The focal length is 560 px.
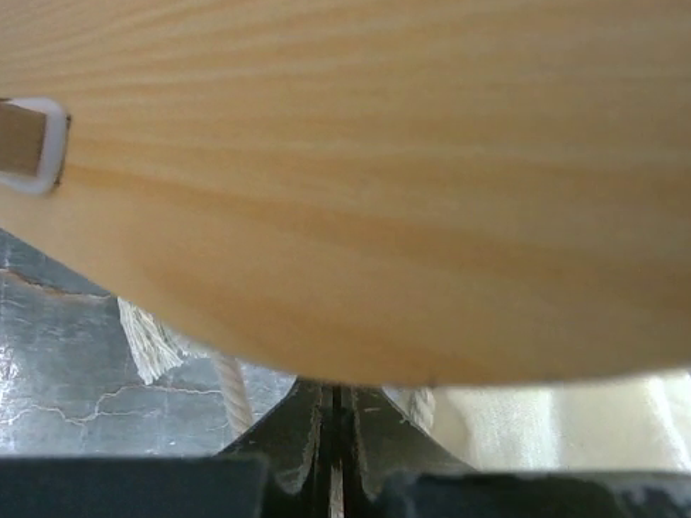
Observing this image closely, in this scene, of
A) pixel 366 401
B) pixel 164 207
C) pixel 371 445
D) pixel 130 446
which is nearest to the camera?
pixel 164 207

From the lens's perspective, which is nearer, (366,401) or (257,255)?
(257,255)

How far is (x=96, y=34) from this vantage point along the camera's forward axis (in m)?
0.076

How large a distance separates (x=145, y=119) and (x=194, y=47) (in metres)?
0.011

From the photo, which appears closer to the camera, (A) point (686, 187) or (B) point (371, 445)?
(A) point (686, 187)

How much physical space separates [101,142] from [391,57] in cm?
4.6

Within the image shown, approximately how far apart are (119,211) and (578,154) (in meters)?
0.053

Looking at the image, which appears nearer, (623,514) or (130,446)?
(623,514)

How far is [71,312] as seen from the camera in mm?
175

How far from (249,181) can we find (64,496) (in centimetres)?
3.0

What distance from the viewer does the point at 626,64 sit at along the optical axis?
3.3 centimetres

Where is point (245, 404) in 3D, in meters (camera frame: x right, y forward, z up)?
(-0.041, 0.228, -0.060)

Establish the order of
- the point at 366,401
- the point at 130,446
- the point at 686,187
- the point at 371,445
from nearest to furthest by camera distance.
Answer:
the point at 686,187 < the point at 371,445 < the point at 366,401 < the point at 130,446

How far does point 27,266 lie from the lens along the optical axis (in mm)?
164

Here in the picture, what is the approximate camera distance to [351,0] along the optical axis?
0.046 metres

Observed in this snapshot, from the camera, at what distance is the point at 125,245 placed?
0.065 metres

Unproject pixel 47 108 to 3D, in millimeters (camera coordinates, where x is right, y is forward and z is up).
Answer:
(-42, 79, 21)

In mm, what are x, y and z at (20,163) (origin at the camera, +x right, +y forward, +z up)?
(-44, 76, 13)

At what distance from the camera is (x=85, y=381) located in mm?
181

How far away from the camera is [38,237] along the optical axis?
86 mm

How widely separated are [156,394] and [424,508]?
0.615ft

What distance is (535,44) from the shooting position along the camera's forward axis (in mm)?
36
